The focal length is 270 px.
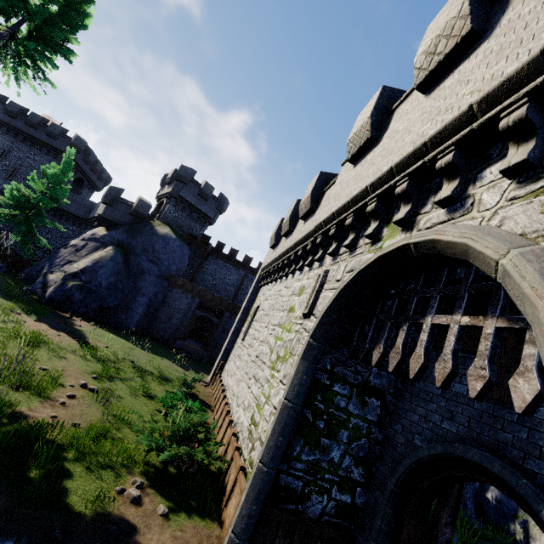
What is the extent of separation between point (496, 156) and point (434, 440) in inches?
207

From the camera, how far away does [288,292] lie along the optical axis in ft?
36.8

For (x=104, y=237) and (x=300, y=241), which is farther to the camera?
(x=104, y=237)

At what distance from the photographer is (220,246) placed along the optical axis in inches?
1378

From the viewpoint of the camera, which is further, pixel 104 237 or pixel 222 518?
pixel 104 237

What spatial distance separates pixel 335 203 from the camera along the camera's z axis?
28.8 ft

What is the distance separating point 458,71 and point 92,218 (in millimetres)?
35163

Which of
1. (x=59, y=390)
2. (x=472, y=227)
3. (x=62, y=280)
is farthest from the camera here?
(x=62, y=280)

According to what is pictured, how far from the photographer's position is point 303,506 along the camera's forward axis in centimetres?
594

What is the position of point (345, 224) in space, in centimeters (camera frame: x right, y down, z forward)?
(199, -127, 735)

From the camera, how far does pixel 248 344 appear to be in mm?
13828

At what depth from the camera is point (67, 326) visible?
1608 cm

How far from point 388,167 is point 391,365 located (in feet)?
13.3

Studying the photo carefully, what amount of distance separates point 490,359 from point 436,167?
3006mm

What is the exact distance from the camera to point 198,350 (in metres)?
23.4

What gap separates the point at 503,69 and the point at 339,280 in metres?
4.60

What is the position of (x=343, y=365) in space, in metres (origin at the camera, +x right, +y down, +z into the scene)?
(1.73, 2.27, 6.57)

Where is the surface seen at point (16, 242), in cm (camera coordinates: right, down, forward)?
(-3034, -348, 3231)

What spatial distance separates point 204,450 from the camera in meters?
7.50

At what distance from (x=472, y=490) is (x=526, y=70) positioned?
17.0 meters

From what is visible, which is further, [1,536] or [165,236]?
[165,236]

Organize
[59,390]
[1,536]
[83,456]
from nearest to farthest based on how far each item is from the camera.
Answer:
1. [1,536]
2. [83,456]
3. [59,390]

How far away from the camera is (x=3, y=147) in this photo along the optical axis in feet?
110
